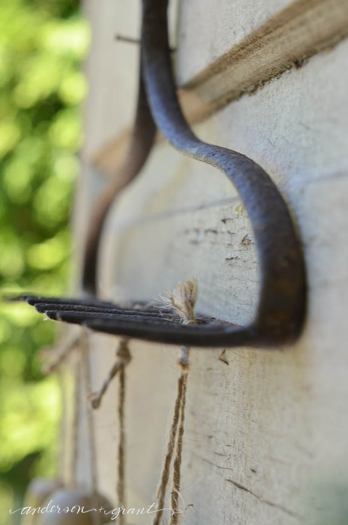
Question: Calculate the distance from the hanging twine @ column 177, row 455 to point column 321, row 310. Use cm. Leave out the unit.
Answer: 8.4

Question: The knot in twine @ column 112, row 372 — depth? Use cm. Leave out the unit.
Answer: 31.3

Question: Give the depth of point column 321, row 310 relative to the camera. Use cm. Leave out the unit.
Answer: 22.5

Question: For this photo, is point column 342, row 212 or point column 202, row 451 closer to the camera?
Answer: point column 342, row 212

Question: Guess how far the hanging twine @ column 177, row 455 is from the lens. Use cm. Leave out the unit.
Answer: 26.9

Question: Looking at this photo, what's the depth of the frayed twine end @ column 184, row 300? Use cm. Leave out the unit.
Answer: 26.6

